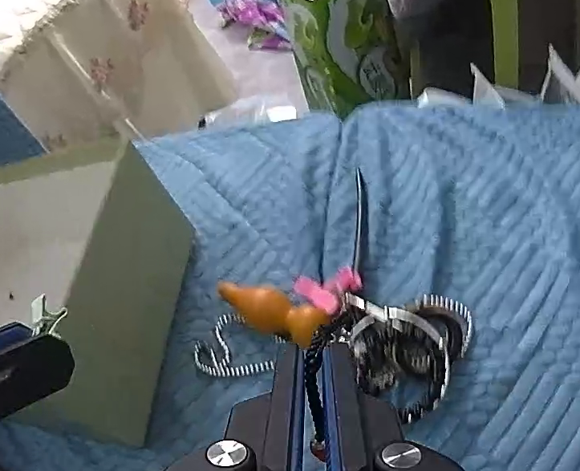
- deeper object, pixel (119, 226) vs pixel (217, 256): pixel (217, 256)
- pixel (116, 255) depth from viewpoint: 28.9 cm
- depth offset pixel (185, 367) relative to pixel (22, 332): 16.7 cm
- real distance pixel (119, 226) to pixel (217, 256): 10.0 cm
